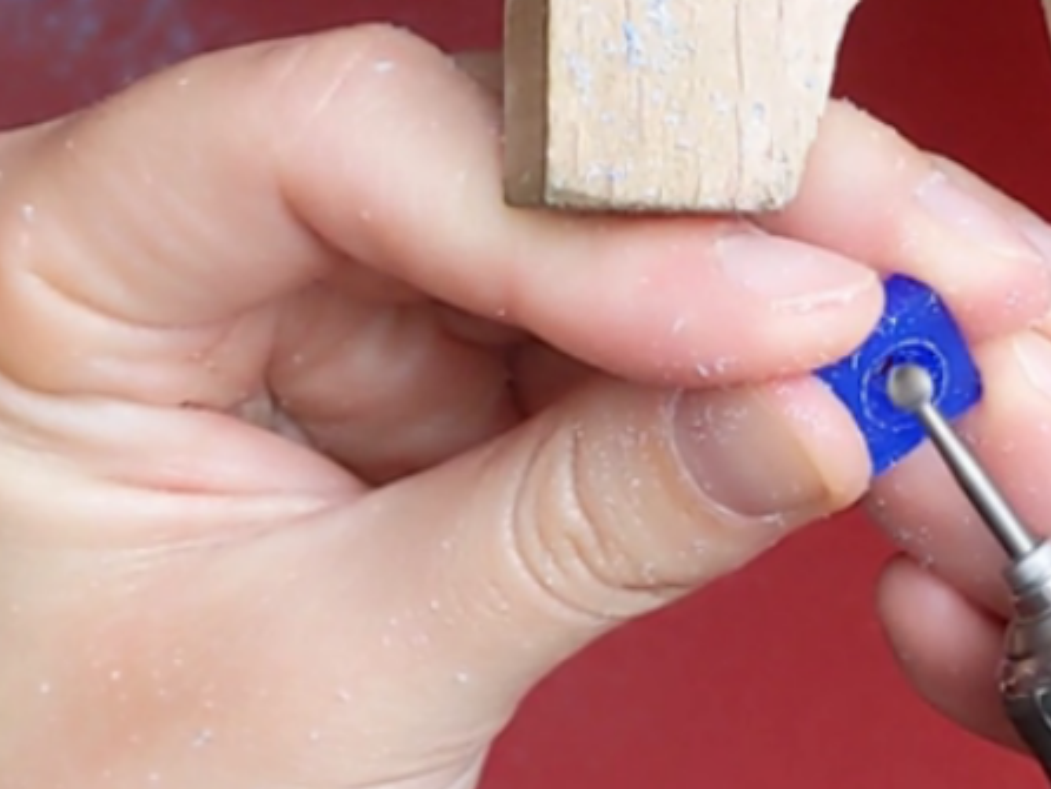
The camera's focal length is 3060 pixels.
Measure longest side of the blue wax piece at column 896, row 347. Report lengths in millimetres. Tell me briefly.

Somewhere around 18 millimetres.

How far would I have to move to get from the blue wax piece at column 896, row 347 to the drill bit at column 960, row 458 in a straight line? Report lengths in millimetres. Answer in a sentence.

I get 12 millimetres.

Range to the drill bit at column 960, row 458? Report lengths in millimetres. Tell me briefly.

About 290 millimetres from the camera.

